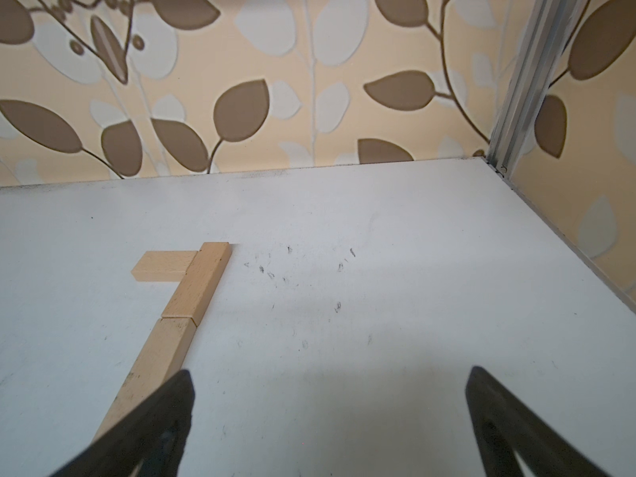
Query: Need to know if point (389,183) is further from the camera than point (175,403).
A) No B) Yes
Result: B
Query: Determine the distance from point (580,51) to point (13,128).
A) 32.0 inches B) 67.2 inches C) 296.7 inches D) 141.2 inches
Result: A
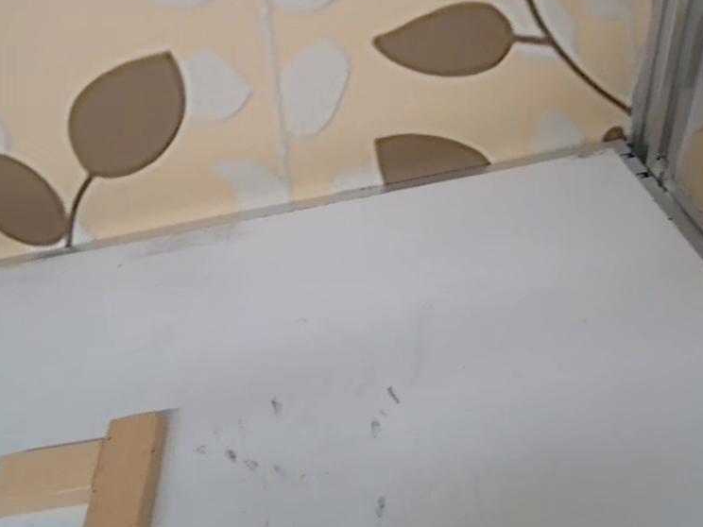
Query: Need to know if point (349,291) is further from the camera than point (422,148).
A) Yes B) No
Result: B
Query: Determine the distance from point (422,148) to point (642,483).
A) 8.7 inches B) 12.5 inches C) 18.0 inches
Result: B
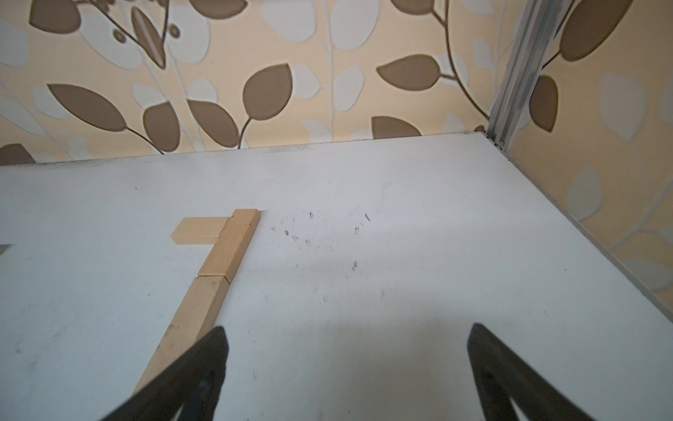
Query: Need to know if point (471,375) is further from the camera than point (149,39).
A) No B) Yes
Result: A
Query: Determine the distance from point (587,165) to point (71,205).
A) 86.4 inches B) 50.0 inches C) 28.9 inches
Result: C
